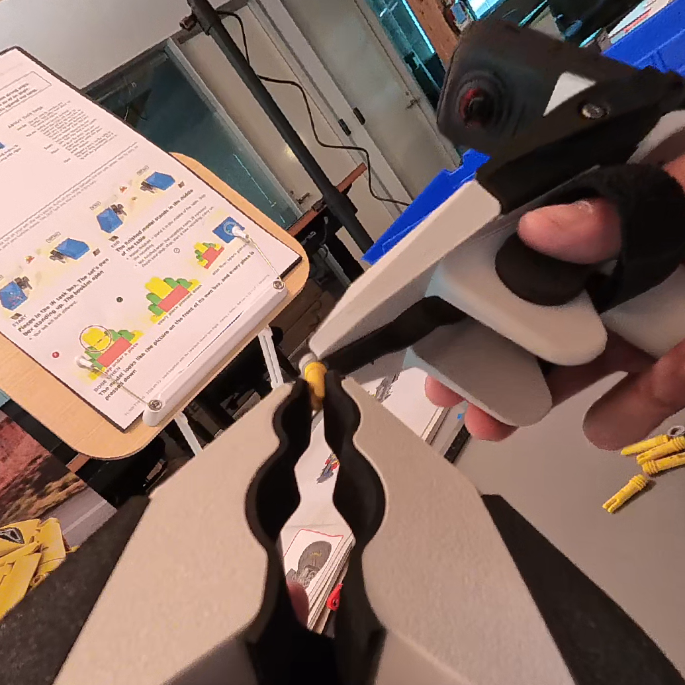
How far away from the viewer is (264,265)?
62.8 cm

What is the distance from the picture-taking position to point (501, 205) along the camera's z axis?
6.24 inches

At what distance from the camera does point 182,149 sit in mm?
4789

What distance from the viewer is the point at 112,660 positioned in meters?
0.06

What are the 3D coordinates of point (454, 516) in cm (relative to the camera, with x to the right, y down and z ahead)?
(1.9, 3.1, 8.9)

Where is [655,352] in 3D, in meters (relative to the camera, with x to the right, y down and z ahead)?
(0.102, 0.005, 0.183)

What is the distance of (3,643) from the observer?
2.43 inches

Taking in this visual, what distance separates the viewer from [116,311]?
55.5cm

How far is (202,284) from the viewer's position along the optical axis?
595mm

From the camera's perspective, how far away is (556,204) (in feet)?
0.52

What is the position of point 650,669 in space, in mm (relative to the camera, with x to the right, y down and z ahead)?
(39, 42, 62)

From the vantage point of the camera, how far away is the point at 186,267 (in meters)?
0.60
